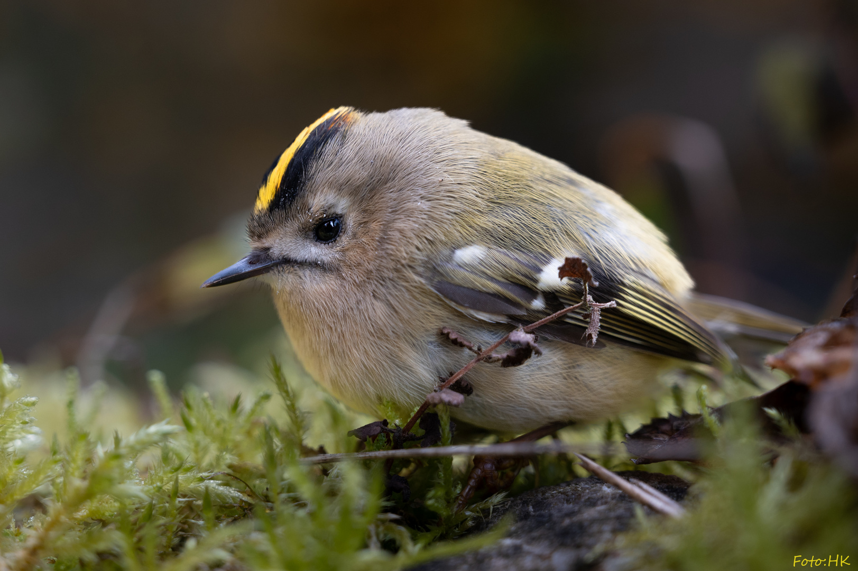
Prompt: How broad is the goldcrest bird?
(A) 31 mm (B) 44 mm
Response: (B) 44 mm

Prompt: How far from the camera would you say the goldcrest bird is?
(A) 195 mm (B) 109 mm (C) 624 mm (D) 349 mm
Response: (B) 109 mm

